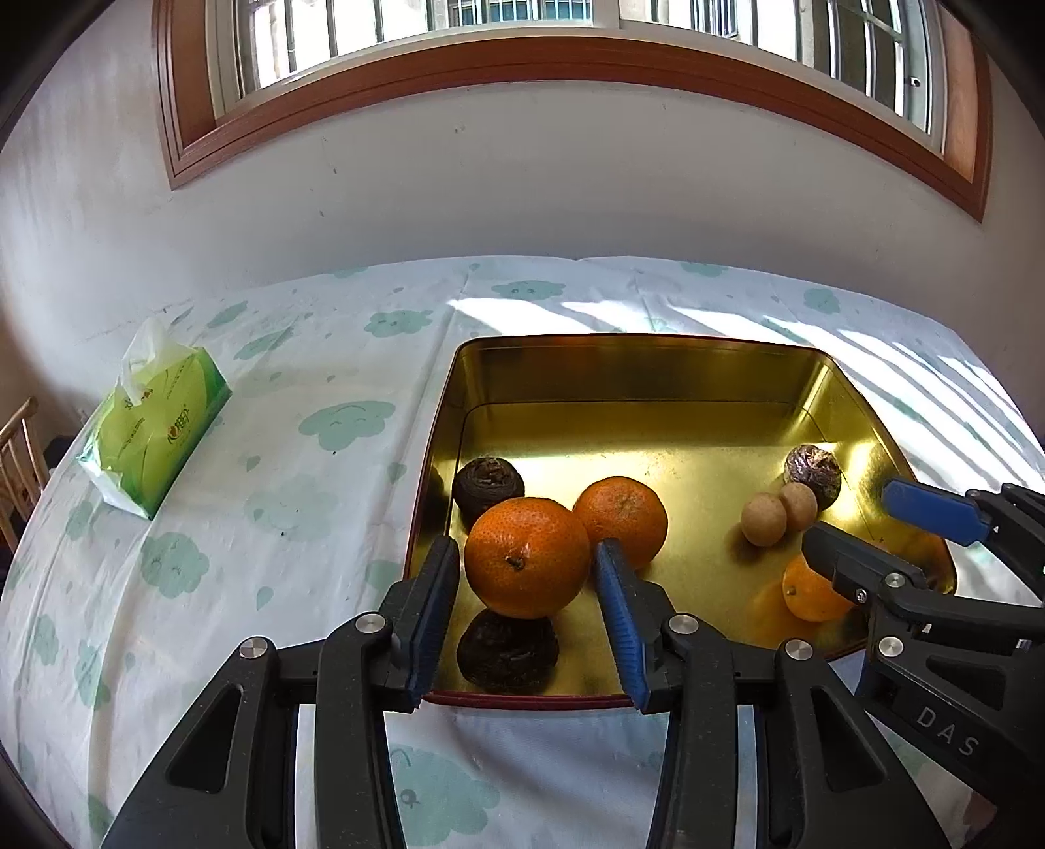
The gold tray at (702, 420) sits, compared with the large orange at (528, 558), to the right in the photo.
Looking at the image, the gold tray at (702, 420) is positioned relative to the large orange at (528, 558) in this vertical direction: up.
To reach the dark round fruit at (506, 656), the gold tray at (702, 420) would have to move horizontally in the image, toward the left.
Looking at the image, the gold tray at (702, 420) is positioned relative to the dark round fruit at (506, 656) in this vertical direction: up.
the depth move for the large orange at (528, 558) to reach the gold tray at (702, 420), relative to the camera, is farther
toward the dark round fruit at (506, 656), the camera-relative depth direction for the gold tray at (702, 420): closer
